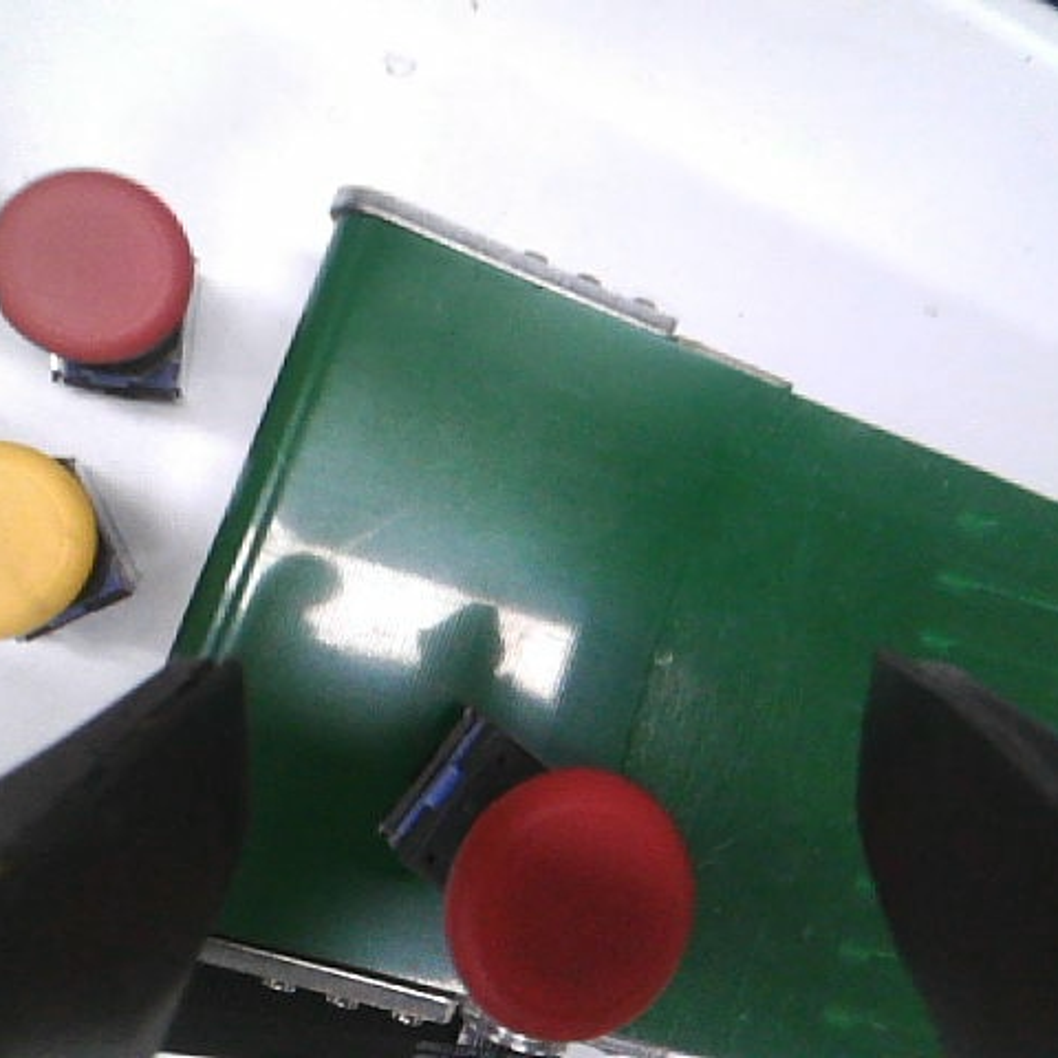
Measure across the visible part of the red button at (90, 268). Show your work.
True size ≈ 3.8 cm
Opposite edges: (90, 170), (90, 362)
Apparent size = 362 - 170 = 192 px
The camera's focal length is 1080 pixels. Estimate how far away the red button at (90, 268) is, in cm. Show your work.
Depth = focal length × true size / apparent size = 1080 × 3.8 / 192 = 21.4 cm
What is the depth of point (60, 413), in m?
0.283
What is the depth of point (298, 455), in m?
0.231
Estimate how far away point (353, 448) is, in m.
0.232
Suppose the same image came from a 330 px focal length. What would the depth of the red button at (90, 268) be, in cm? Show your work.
Depth = focal length × true size / apparent size = 330 × 3.8 / 192 = 6.5 cm
